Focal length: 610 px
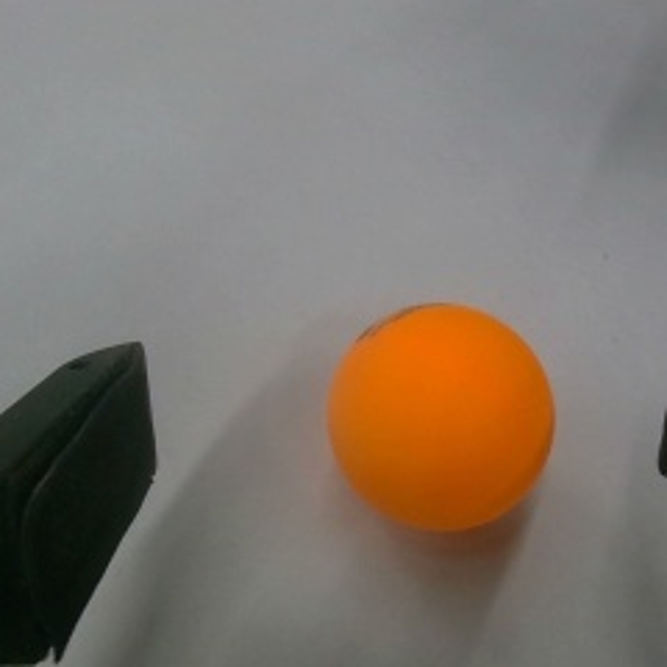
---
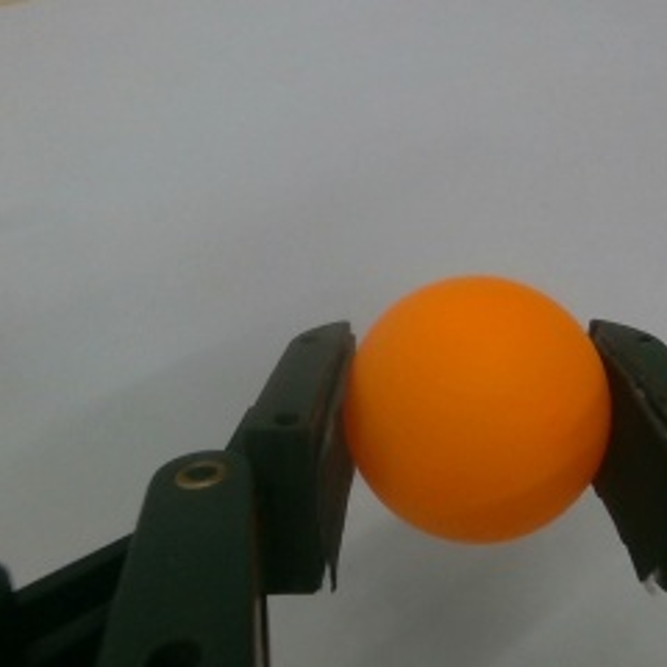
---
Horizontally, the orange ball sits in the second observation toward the right.
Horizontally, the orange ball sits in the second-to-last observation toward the right.
